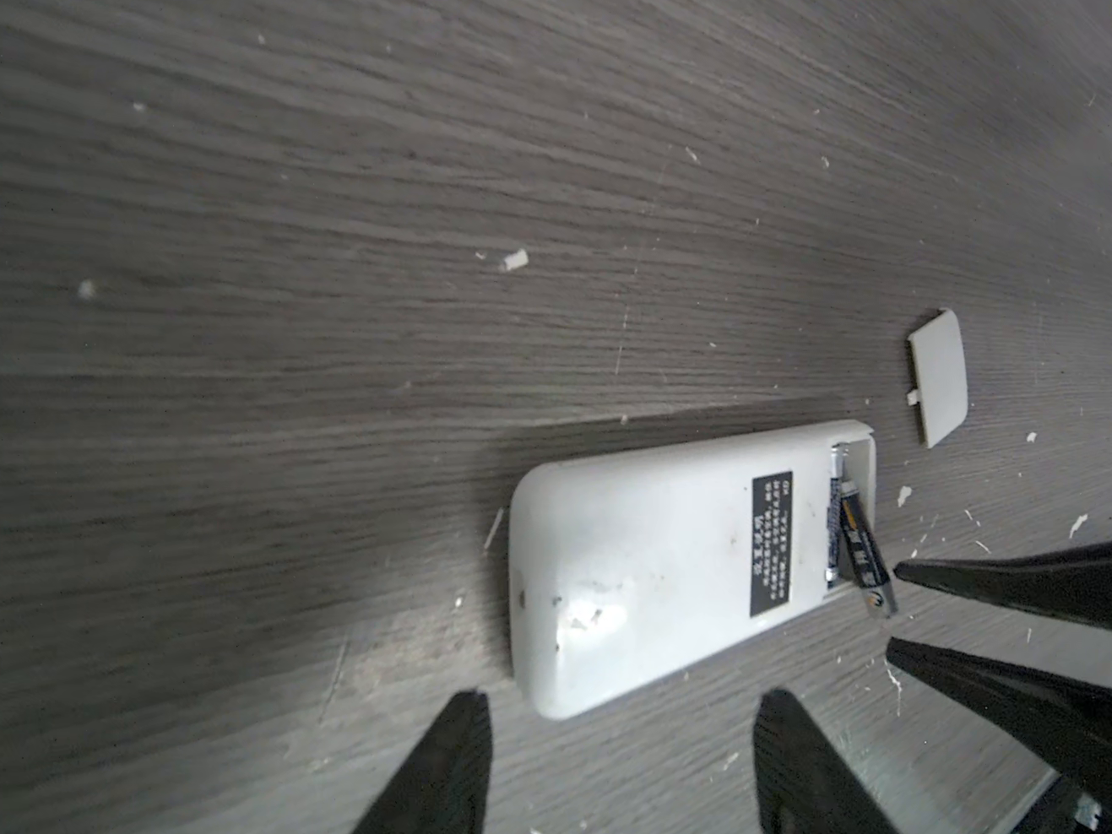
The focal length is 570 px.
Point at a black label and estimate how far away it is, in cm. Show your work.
Position in the image: (774, 487)
Opposite edges: (770, 609), (772, 476)
Size in pixels = sqrt((772 - 770)**2 + (609 - 476)**2) = 133 px
True size ~ 3.6 cm
Distance = focal length * true size / size in pixels = 570 * 3.6 / 133 = 15.4 cm
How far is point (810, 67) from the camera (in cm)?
18.2
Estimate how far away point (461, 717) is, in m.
0.08
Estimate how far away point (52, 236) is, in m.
0.08
